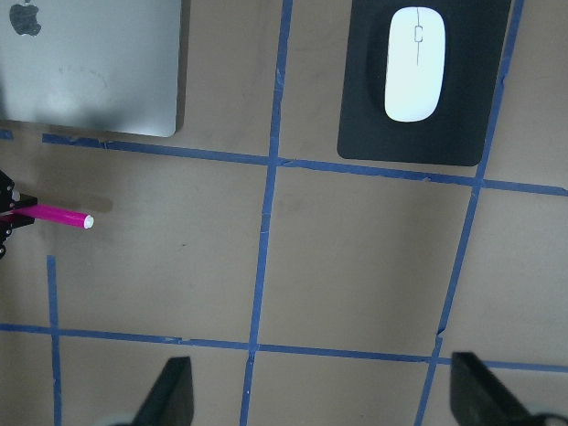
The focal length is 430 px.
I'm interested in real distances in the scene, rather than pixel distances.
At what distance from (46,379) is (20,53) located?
1.314 feet

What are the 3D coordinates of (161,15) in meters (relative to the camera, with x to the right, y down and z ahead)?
(-0.122, -0.197, 0.423)

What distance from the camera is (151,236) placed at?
0.50 meters

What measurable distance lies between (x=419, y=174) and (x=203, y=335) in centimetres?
33.0

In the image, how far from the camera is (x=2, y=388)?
1.821 feet

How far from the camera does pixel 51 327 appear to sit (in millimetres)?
531

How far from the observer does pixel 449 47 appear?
447 mm

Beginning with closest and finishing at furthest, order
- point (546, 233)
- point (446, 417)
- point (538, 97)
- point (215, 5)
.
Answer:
1. point (215, 5)
2. point (538, 97)
3. point (546, 233)
4. point (446, 417)

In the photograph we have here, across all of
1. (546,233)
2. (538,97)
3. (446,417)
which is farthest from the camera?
(446,417)

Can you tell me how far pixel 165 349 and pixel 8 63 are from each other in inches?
14.51

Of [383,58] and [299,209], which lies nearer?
[383,58]

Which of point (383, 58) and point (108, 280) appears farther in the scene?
point (108, 280)

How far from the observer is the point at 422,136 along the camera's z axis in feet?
1.55

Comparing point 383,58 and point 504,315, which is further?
point 504,315

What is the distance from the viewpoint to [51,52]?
0.43 meters

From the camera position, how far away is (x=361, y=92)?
0.46 meters

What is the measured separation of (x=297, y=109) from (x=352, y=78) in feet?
0.22

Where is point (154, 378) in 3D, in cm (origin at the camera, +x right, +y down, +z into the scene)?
(-16.9, 21.7, 55.7)

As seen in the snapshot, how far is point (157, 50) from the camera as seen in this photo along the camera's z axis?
17.03 inches

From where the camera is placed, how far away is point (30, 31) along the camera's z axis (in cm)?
42.3

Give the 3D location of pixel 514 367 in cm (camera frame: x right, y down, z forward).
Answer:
(30.9, 20.8, 56.7)

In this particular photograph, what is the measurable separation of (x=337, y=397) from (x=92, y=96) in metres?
0.48

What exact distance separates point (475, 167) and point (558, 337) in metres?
0.27
